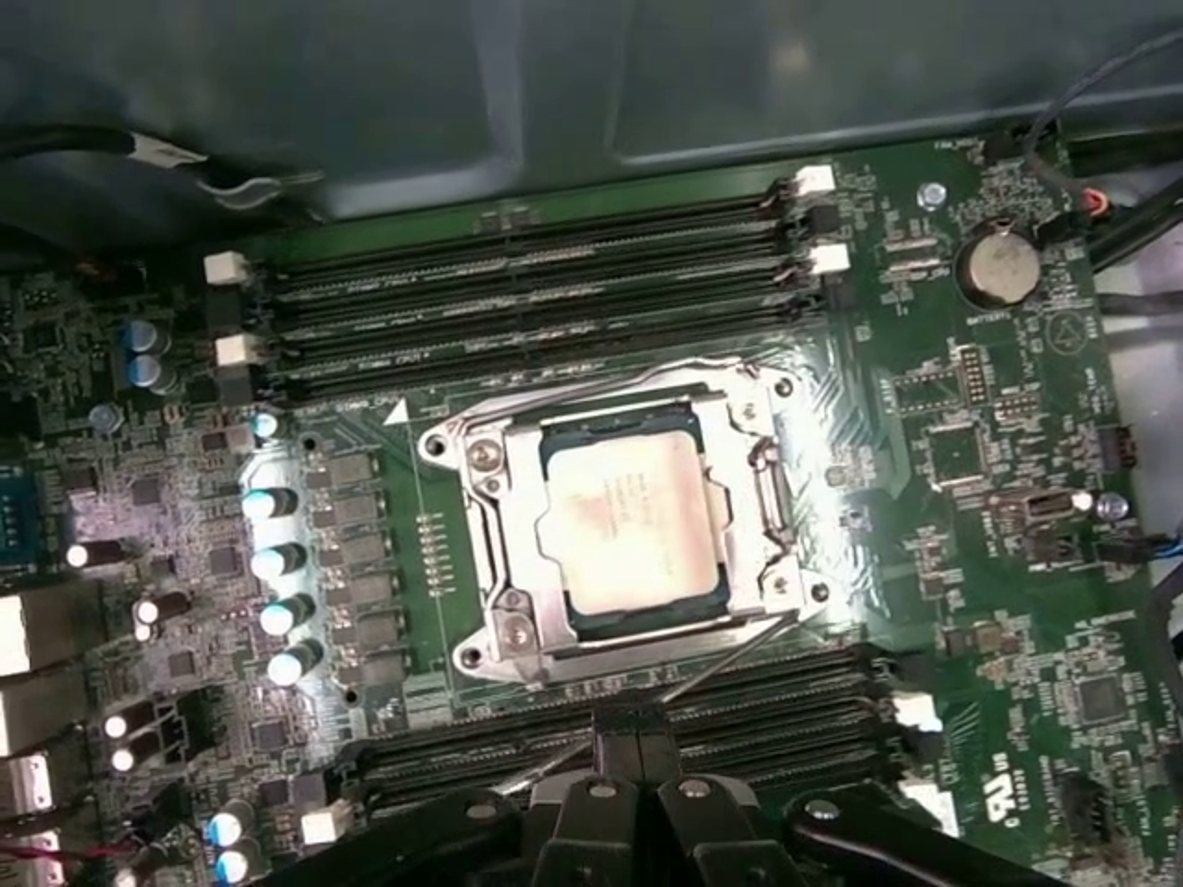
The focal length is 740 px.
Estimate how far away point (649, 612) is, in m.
0.191
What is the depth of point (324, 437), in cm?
19.0
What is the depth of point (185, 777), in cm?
18.4
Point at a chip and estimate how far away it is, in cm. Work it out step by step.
Position in the image: (631, 503)
Opposite edges: (610, 438), (639, 608)
Size in pixels = √((639 - 610)² + (608 - 438)²) = 172 px
Physical size ≈ 4.4 cm
Depth = focal length · physical size / size in pixels = 740 · 4.4 / 172 = 18.9 cm
